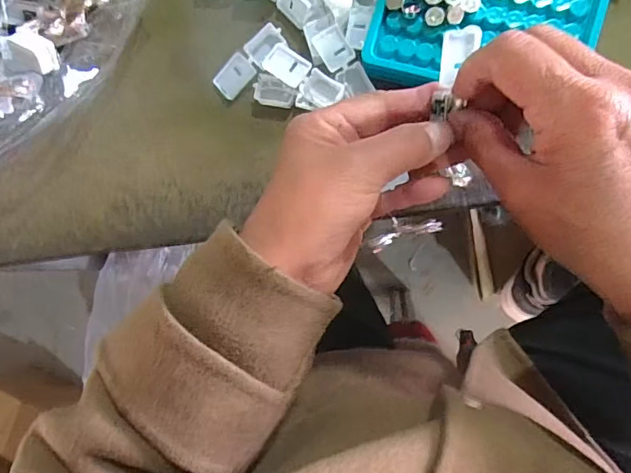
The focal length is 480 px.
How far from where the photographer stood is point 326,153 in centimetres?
23.0

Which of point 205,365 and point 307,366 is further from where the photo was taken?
point 307,366

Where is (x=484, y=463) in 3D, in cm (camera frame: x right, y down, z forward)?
(7.6, 10.3, 21.8)

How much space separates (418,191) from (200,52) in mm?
187

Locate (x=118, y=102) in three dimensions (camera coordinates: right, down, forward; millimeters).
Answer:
(-136, -93, 334)

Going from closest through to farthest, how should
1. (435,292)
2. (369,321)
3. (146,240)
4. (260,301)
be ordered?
(260,301) < (146,240) < (369,321) < (435,292)

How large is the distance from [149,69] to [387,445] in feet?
0.931

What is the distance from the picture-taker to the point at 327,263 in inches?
9.25

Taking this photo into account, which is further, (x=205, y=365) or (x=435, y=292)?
(x=435, y=292)

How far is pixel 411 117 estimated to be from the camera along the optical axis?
0.257 metres

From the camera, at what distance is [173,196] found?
0.329 metres

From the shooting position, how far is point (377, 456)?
0.208 metres

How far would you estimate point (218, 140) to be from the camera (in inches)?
12.76

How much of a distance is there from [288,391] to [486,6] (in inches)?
9.91

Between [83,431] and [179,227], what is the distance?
141 mm

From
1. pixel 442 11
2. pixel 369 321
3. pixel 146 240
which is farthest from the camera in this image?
pixel 369 321

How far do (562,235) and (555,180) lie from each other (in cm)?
2.5

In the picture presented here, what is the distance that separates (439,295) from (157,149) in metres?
0.754

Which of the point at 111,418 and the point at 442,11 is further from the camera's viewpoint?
the point at 442,11

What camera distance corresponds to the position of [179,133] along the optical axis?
12.89 inches

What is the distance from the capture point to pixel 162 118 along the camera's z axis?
0.329 meters

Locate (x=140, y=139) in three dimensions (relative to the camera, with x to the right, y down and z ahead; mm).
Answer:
(-120, -67, 331)

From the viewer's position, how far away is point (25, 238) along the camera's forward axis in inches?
13.28
